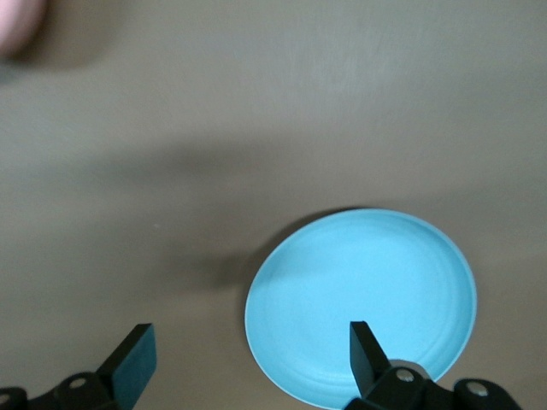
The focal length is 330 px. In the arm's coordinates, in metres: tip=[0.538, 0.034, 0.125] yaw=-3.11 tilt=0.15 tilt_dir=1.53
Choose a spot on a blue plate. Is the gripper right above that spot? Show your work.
Blue plate: pixel (382, 268)
Where the gripper would land: (262, 237)
Error right in the picture ≈ 0.105 m
Error up in the picture ≈ -0.030 m
Picture right, in the arm's axes = (cos(yaw), sin(yaw)) = (cos(-3.11), sin(-3.11)) = (-1.000, -0.032)
Picture up, in the arm's axes = (-sin(yaw), cos(yaw)) = (0.032, -1.000)
Move = error right · picture right + error up · picture up = 0.105 · (-1.000, -0.032) + (-0.030) · (0.032, -1.000) = (-0.106, 0.027) m
New position = tip + move = (0.538, 0.034) + (-0.106, 0.027) = (0.432, 0.061) m
Distance to move = √((-0.106)² + 0.027²) = 0.109 m
Lined up (within 0.02 m)? 0.109 ≥ 0.02, so no
